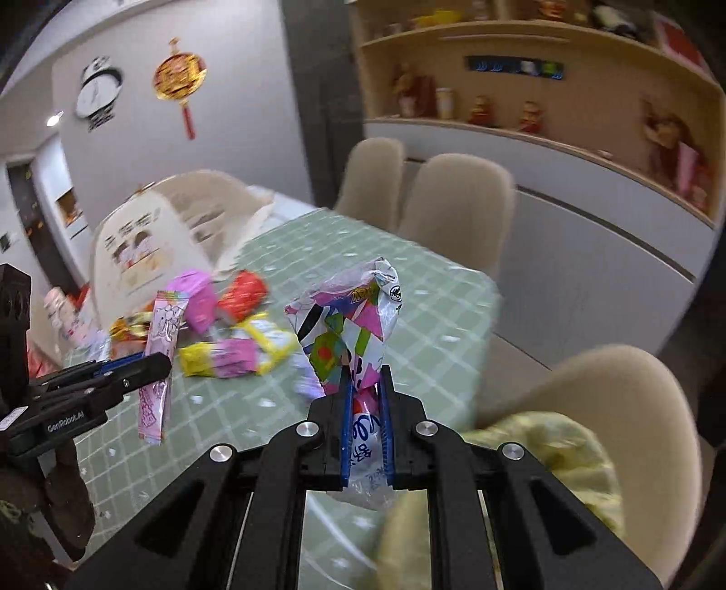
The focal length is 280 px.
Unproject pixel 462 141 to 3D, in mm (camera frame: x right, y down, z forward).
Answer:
(406, -683, 960)

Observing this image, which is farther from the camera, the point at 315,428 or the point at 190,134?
the point at 190,134

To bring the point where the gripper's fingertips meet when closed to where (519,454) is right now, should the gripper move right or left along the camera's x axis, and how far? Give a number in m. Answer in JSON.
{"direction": "right", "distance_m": 0.042}

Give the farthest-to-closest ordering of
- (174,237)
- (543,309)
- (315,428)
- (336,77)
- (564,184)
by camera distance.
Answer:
(336,77)
(543,309)
(564,184)
(174,237)
(315,428)

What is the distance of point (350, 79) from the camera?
120.4 cm

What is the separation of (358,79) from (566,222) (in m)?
1.28

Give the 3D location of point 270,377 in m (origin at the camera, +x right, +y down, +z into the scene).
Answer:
(-0.124, 0.094, 0.348)

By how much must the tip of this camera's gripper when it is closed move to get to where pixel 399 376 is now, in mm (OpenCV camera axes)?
(42, 49, 204)

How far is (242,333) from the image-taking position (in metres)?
0.41

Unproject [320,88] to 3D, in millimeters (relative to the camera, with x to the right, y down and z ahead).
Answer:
(-291, -1443, 1419)

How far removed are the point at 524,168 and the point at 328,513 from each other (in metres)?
1.12

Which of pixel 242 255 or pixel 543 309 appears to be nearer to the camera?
pixel 242 255

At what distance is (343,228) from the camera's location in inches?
26.11

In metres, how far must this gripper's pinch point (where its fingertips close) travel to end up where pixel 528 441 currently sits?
0.22

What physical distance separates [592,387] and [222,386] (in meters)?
0.50

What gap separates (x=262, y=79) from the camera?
1.45m

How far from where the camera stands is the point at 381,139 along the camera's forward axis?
1097 mm

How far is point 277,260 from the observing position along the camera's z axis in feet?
1.91

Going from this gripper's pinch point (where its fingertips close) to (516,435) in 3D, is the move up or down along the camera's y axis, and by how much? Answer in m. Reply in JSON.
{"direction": "down", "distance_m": 0.089}

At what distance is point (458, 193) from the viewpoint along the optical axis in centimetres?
81.1

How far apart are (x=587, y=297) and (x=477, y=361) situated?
0.88 m

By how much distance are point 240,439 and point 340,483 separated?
278 mm

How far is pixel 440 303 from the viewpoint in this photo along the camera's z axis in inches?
16.70

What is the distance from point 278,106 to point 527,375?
2.39 m

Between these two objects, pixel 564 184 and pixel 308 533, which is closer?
pixel 308 533

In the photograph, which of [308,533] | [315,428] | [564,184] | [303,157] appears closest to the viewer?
[315,428]

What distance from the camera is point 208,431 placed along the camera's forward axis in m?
0.29
